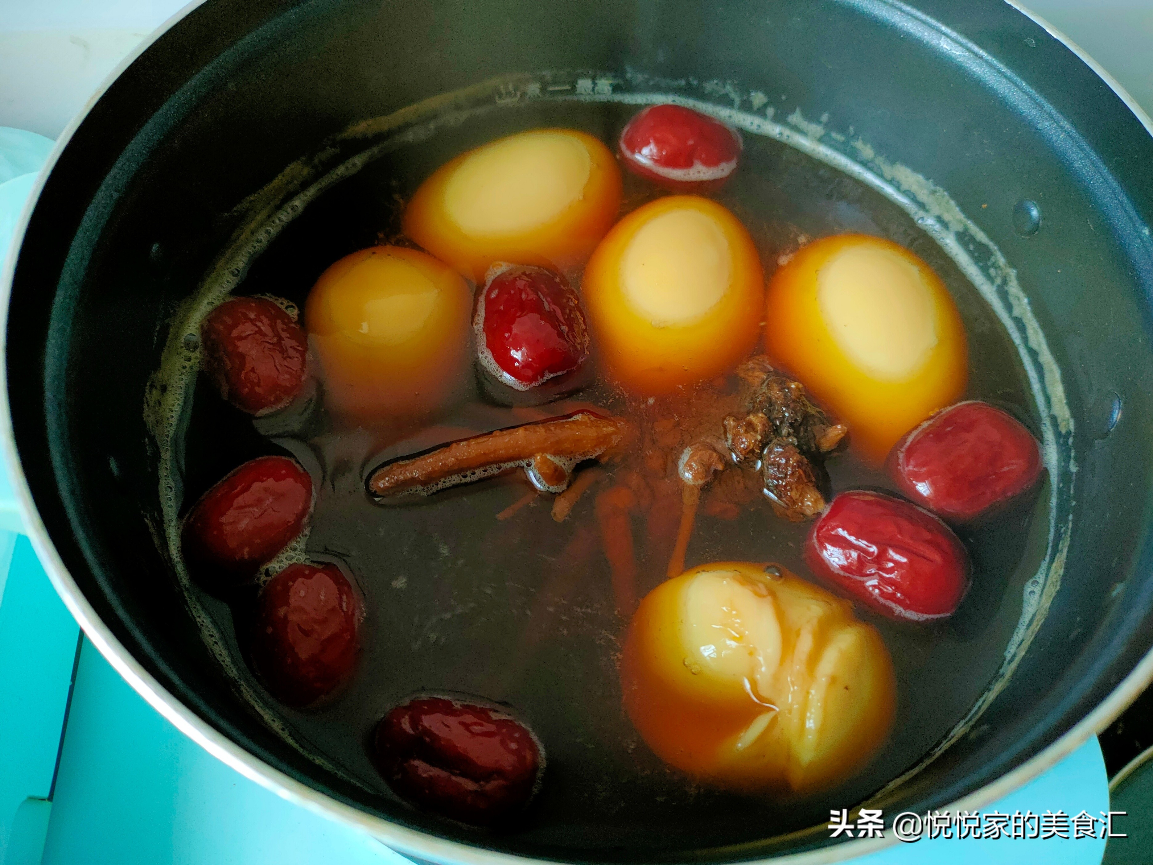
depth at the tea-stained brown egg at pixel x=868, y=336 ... 9.6 inches
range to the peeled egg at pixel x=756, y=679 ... 8.3 inches
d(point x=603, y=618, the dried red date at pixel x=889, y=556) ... 2.4 inches
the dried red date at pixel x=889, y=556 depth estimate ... 8.8 inches
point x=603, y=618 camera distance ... 9.0 inches
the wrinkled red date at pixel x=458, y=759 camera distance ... 8.0 inches
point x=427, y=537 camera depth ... 9.3 inches
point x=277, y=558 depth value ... 9.0 inches
